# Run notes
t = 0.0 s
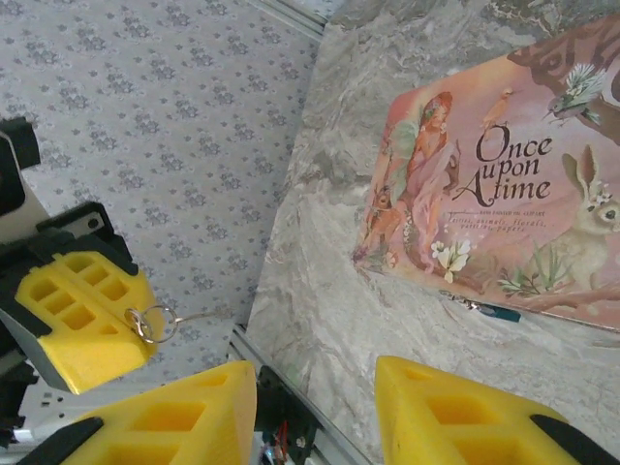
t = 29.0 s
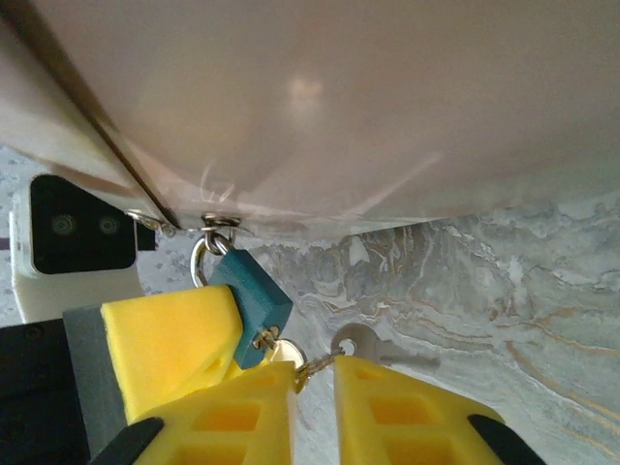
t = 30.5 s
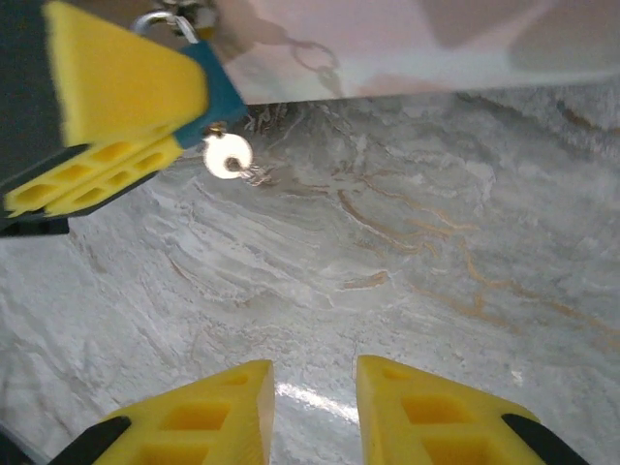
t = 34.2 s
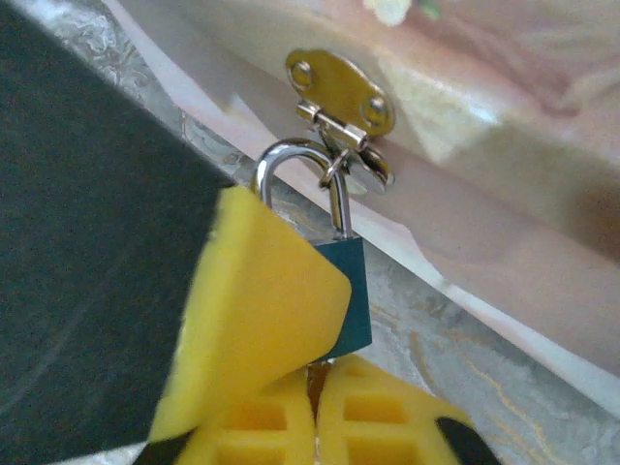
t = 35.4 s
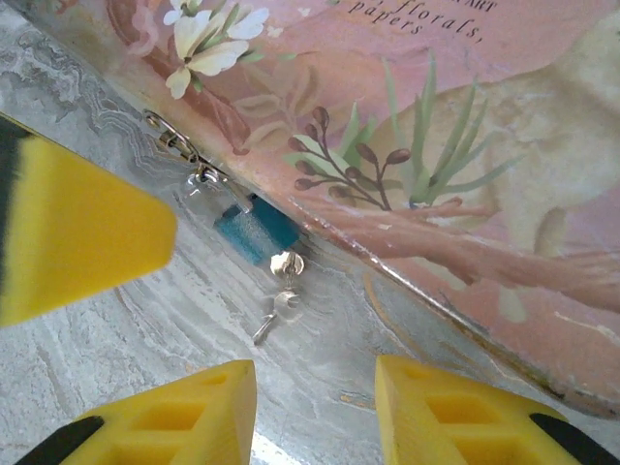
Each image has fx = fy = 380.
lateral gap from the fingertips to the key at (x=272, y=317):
Left: 1.8 centimeters
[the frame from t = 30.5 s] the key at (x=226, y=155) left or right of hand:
Left
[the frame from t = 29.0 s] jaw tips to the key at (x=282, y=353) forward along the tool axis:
0.9 centimeters
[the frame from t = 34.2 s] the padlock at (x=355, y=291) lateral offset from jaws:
Right: 0.9 centimeters
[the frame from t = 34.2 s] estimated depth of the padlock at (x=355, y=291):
8.4 centimeters
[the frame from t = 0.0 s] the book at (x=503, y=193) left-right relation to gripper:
Right
